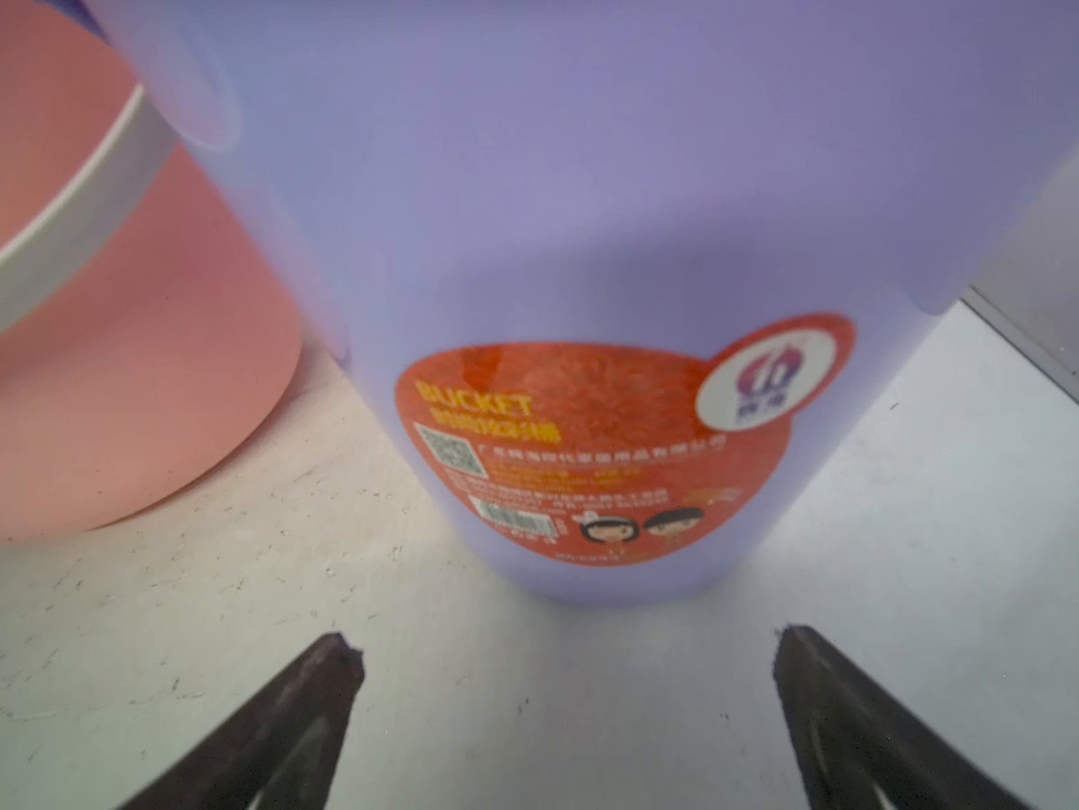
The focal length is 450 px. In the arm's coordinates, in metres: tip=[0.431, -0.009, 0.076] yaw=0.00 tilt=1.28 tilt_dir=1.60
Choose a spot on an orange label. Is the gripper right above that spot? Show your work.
Orange label: at (595, 449)
Where the gripper would land: (576, 735)
Error right in the image ~ 0.008 m
Error up in the image ~ 0.017 m
Image right, in the arm's axes = (cos(yaw), sin(yaw)) = (cos(0.00), sin(0.00)) = (1.000, 0.000)
Image up, in the arm's axes = (-sin(yaw), cos(yaw)) = (0.000, 1.000)
Move = error right * image right + error up * image up = 0.008 * (1.000, 0.000) + 0.017 * (0.000, 1.000) = (0.008, 0.017) m
Target = tip + move = (0.431, -0.009) + (0.008, 0.017) = (0.439, 0.008) m
Length of the move = sqrt(0.008**2 + 0.017**2) = 0.019 m
Lined up (within 0.02 m)? 0.019 < 0.02, so yes
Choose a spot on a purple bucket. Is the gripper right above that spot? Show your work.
Purple bucket: at (622, 209)
Where the gripper would land: (576, 735)
Error right in the image ~ 0.011 m
Error up in the image ~ 0.015 m
Image right, in the arm's axes = (cos(yaw), sin(yaw)) = (cos(0.00), sin(0.00)) = (1.000, 0.000)
Image up, in the arm's axes = (-sin(yaw), cos(yaw)) = (0.000, 1.000)
Move = error right * image right + error up * image up = 0.011 * (1.000, 0.000) + 0.015 * (0.000, 1.000) = (0.011, 0.015) m
Target = tip + move = (0.431, -0.009) + (0.011, 0.015) = (0.442, 0.006) m
Length of the move = sqrt(0.011**2 + 0.015**2) = 0.019 m
Lined up (within 0.02 m)? 0.019 < 0.02, so yes
